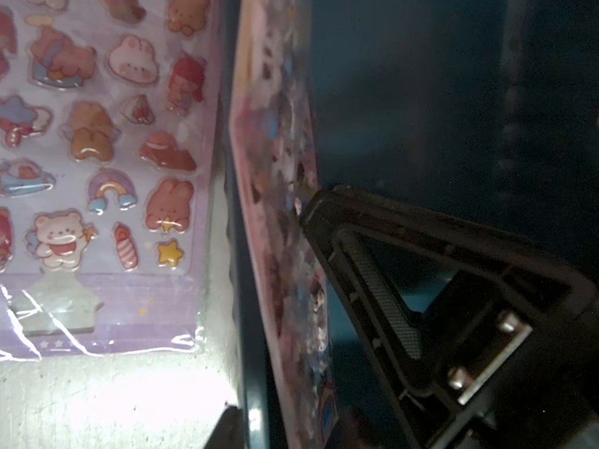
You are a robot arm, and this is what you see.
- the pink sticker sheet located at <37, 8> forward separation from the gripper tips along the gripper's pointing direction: 6.4 centimetres
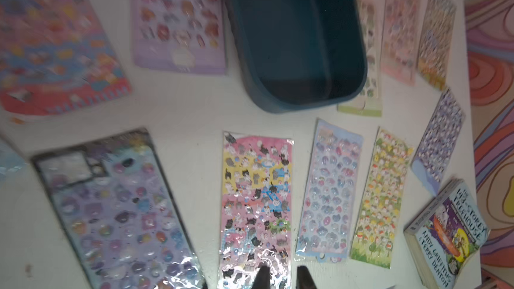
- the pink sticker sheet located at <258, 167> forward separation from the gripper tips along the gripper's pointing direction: 17.4 centimetres
